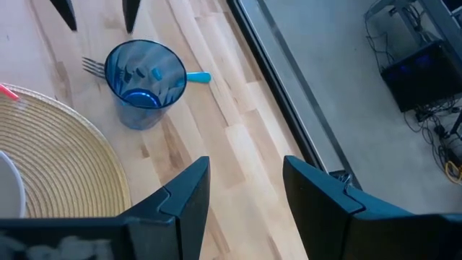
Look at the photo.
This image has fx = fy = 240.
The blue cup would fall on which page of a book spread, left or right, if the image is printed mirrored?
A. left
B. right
B
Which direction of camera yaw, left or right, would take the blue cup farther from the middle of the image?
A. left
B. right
B
